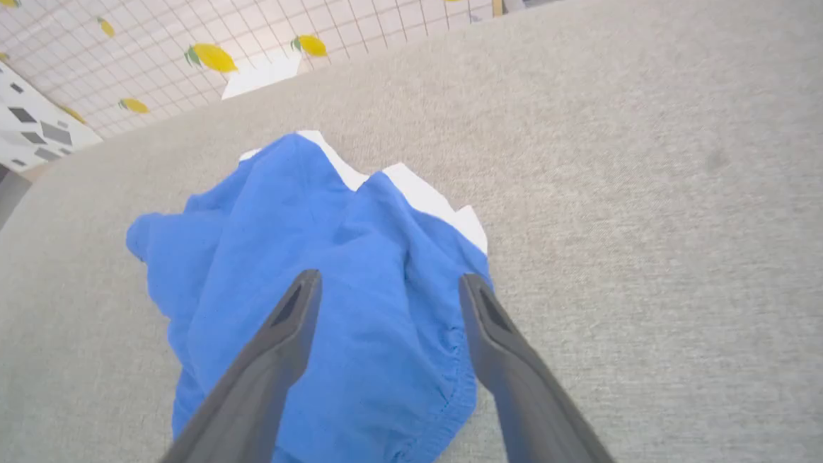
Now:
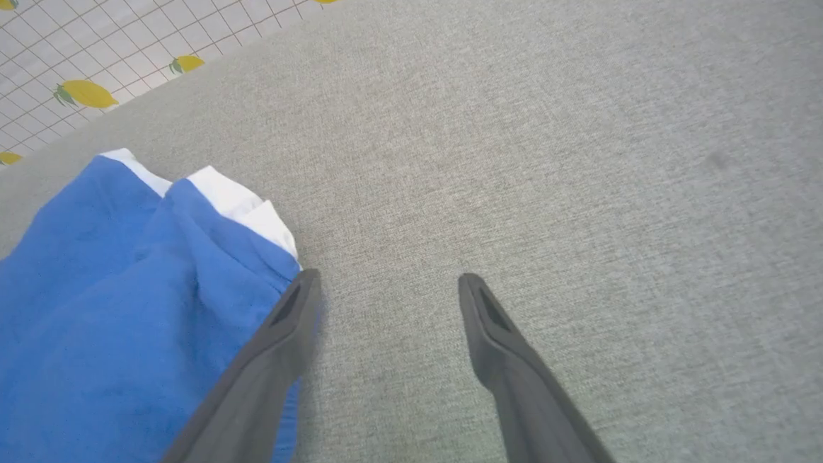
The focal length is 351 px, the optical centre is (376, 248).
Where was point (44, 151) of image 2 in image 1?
[207, 114]
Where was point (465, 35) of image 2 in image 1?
[639, 78]
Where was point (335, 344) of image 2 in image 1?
hidden
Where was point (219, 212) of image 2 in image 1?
[415, 207]
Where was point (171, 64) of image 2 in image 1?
[292, 41]
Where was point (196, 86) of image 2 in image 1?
[357, 79]
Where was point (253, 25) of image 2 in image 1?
[376, 15]
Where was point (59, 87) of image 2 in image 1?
[191, 48]
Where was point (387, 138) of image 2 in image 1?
[557, 164]
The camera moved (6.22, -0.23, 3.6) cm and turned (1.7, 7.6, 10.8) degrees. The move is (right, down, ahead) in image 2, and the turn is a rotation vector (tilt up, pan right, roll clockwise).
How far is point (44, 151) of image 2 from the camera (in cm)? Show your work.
In image 1: (207, 114)
Lens distortion: too large to triangulate
Estimated depth ≈ 33.7 cm
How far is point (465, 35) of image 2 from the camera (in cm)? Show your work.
In image 1: (639, 78)
Lens distortion: small
With the camera's turn undone = (639, 78) rotated by (-1.7, -7.6, -10.8) degrees = (539, 65)
Parallax in x = 539 − 465 = 74 px
Pixels from centre = 539 − 376 = 163 px
Depth = (focal length × move right − pixels from centre × move ahead) / parallax = (351 × 6.22 − 163 × 3.6) / 74 = (2183.22 − 586.8) / 74 = 1596.42 / 74 = 21.6 cm
